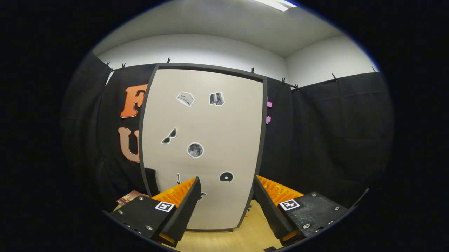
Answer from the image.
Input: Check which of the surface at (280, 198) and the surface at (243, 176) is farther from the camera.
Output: The surface at (243, 176) lies farther out.
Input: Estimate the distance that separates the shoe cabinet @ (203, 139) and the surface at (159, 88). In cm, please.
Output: Best guess: 19.5 centimetres.
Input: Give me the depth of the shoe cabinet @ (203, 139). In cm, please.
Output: 27.0 centimetres from the camera.
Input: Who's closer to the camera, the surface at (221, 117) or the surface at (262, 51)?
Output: I'd say the surface at (221, 117).
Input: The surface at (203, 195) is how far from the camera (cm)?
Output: Its depth is about 27.1 centimetres.
